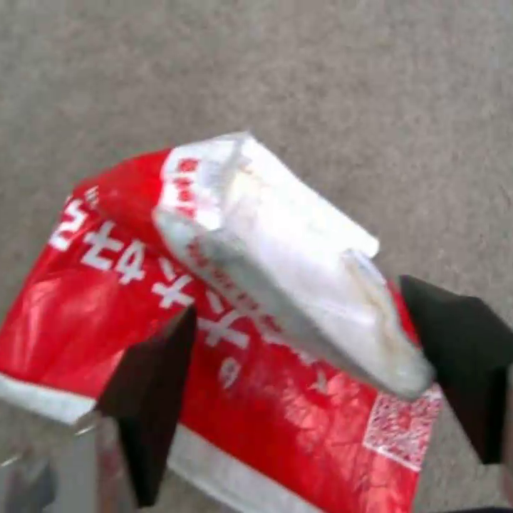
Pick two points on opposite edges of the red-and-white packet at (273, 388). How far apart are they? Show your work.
Actual span: about 14.0 cm
Edge pixels: (45, 247), (417, 478)
Span in the image = sqrt((417 - 45)^2 + (478 - 247)^2) = 438 px
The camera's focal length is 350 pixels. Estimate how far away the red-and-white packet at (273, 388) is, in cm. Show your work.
Depth = focal length * actual span / span in the image = 350 * 14.0 / 438 = 11.2 cm
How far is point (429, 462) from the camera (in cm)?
14.5
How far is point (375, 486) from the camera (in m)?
0.123
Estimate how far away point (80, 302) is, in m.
0.109
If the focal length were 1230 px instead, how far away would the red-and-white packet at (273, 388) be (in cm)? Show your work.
Depth = focal length * actual span / span in the image = 1230 * 14.0 / 438 = 39.3 cm
